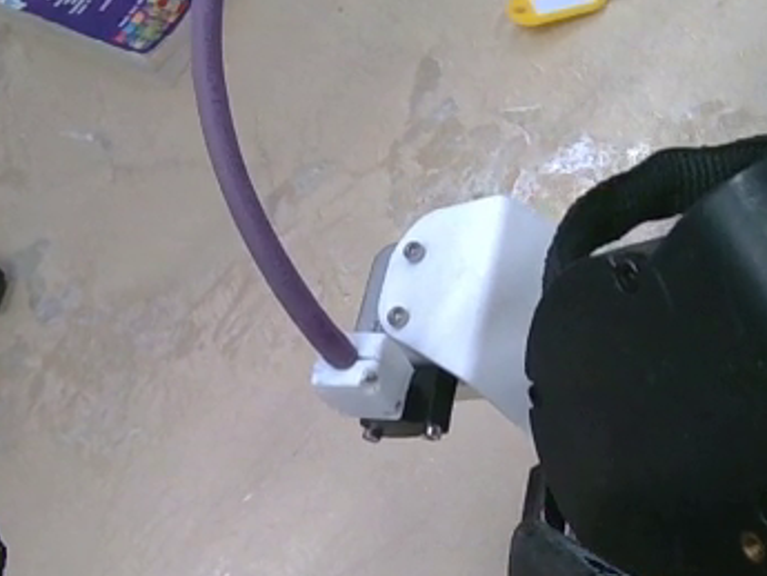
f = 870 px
Q1. If you read the photo like a line of Hebrew text, does the yellow tag at pixel (550, 3) come before or after the middle?
A1. before

Q2. If this photo were printed and then turned round through a full circle, which side would the yellow tag at pixel (550, 3) be on, right or left?
A2. right

